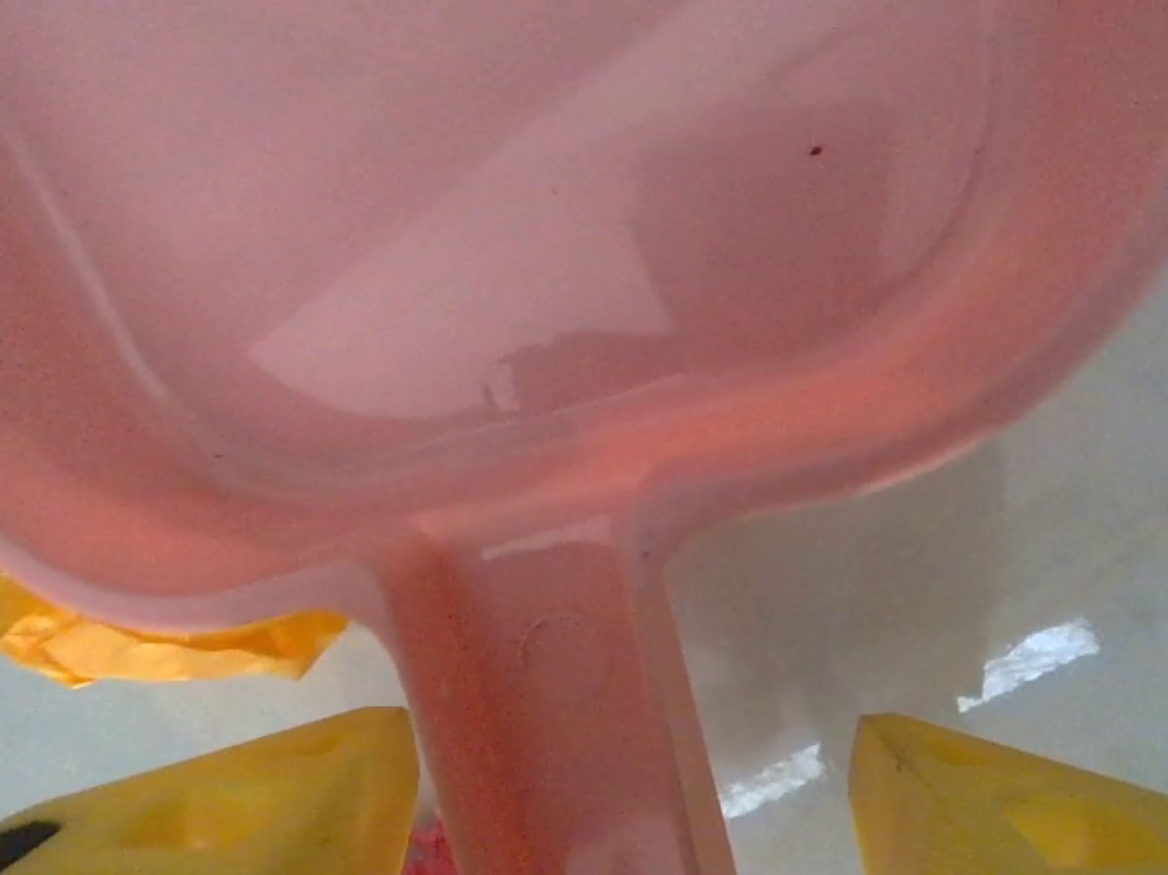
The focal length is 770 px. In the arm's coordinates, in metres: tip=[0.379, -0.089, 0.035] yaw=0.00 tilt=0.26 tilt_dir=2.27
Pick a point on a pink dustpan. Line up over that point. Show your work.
Pink dustpan: pixel (413, 312)
Where the gripper would land: (635, 746)
Error right in the image ≈ -0.033 m
Error up in the image ≈ 0.050 m
Image right, in the arm's axes = (cos(yaw), sin(yaw)) = (cos(0.00), sin(0.00)) = (1.000, 0.000)
Image up, in the arm's axes = (-sin(yaw), cos(yaw)) = (0.000, 1.000)
Move = error right × image right + error up × image up = -0.033 × (1.000, 0.000) + 0.050 × (0.000, 1.000) = (-0.033, 0.050) m
Goal = tip + move = (0.379, -0.089) + (-0.033, 0.050) = (0.346, -0.039) m
Length of the move = √((-0.033)² + 0.050²) = 0.060 m
Lined up before the move (within 0.02 m)? 0.060 ≥ 0.02, so no
